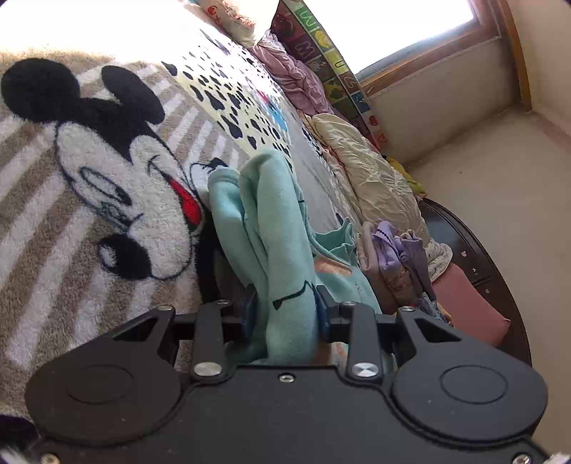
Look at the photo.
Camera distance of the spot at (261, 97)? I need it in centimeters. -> 61.3 centimeters
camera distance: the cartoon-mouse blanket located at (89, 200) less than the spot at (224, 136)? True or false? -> true
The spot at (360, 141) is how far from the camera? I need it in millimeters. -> 1188 millimeters
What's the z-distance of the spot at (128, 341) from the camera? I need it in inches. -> 2.8 inches
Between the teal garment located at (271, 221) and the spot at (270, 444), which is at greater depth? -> the teal garment located at (271, 221)
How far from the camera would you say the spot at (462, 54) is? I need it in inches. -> 53.0 inches
